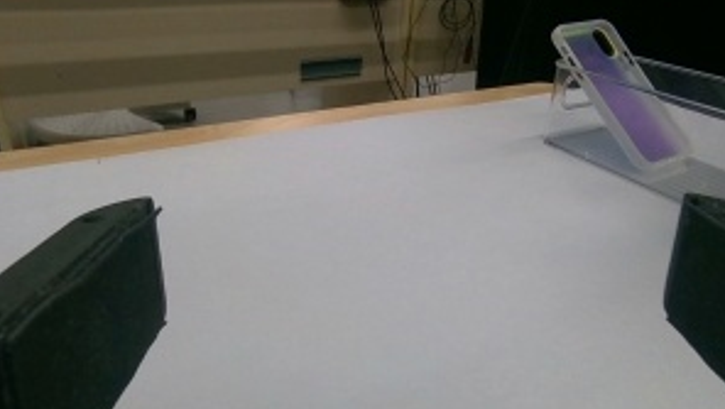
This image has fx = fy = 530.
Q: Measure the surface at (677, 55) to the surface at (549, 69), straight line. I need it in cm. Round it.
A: About 36 cm, straight-line.
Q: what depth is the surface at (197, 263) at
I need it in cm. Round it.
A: The camera is 28 cm from the surface at (197, 263).
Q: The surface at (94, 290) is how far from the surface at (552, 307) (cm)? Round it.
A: That's roughly 24 cm.
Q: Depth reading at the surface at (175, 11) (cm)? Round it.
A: Roughly 132 cm.
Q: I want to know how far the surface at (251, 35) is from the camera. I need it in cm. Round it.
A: About 145 cm from the camera.
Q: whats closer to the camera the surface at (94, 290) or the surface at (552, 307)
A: The surface at (94, 290) is in front.
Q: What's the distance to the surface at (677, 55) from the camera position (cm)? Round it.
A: Roughly 104 cm from the viewpoint.
